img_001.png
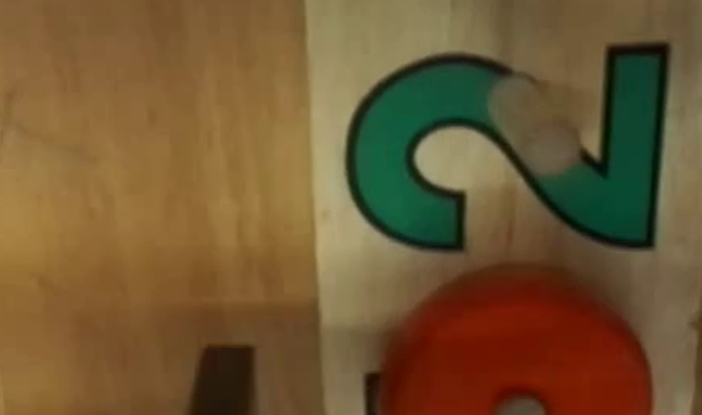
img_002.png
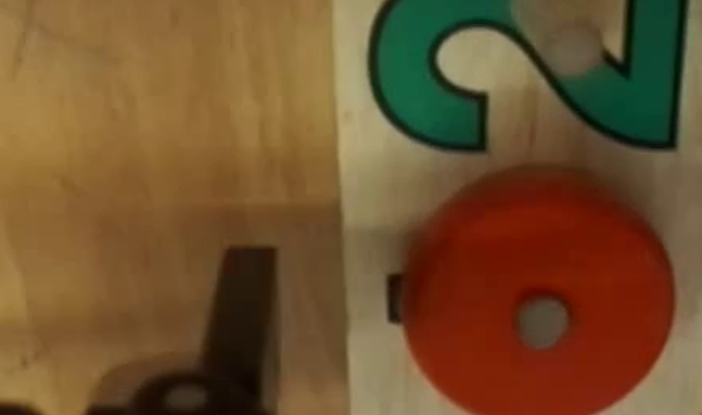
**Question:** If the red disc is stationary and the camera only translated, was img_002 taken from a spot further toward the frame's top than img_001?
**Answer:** No

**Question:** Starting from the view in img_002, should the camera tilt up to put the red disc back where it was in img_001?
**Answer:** Yes

